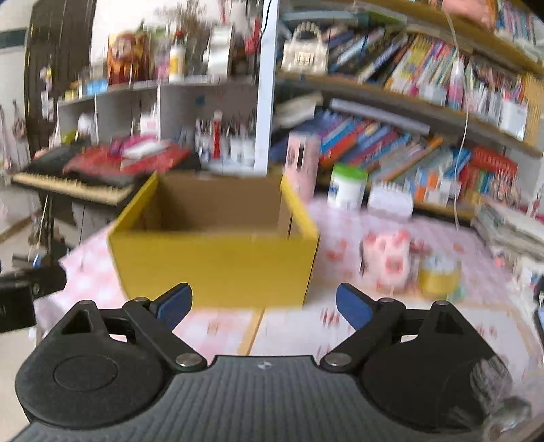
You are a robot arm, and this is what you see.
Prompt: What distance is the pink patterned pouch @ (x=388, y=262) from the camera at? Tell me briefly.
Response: Depth: 0.357m.

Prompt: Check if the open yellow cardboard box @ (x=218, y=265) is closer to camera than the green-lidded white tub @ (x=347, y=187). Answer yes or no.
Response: yes

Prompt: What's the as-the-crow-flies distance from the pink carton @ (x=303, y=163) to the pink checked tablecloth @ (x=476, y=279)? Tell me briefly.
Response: I'd say 0.504m.

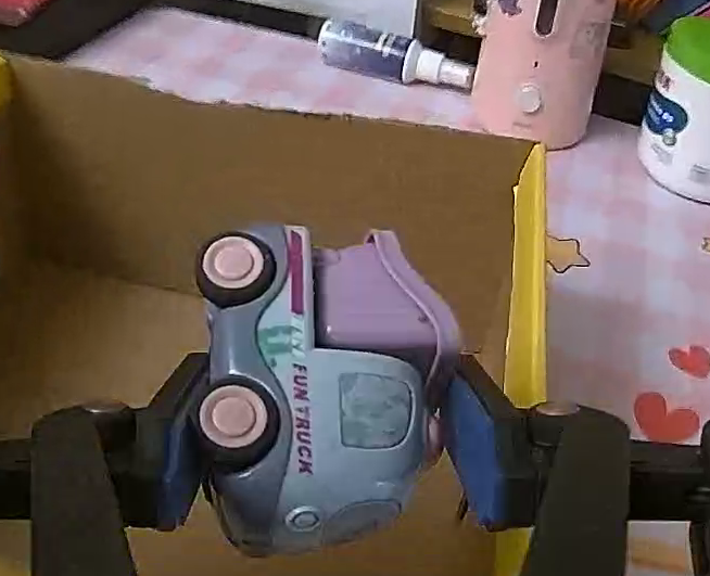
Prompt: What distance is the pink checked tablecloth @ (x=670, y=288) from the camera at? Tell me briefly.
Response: Depth: 0.447m.

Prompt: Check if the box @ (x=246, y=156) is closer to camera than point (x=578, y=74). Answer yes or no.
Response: yes

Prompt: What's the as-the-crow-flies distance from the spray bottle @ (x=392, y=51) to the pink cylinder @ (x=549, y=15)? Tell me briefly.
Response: I'd say 0.141m.

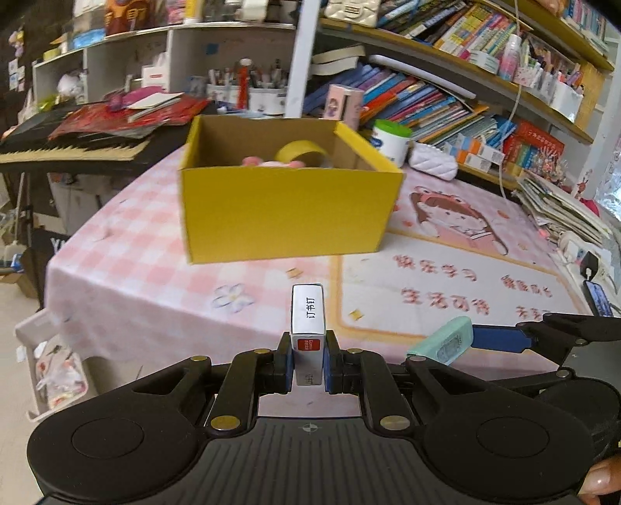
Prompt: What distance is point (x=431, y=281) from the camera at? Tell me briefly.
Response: Depth: 0.371m.

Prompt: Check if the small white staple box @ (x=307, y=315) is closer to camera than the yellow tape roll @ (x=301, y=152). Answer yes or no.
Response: yes

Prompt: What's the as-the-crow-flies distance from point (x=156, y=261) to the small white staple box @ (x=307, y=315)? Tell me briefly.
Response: I'd say 0.263m.

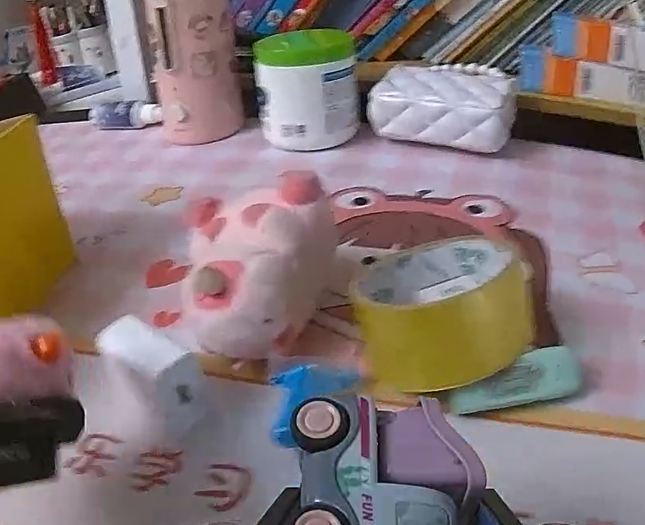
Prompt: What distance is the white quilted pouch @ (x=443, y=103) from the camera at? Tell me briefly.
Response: Depth: 0.509m.

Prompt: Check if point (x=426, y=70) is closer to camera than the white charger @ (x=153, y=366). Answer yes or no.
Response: no

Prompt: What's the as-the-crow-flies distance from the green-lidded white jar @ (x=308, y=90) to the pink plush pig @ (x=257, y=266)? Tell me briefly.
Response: I'd say 0.280m.

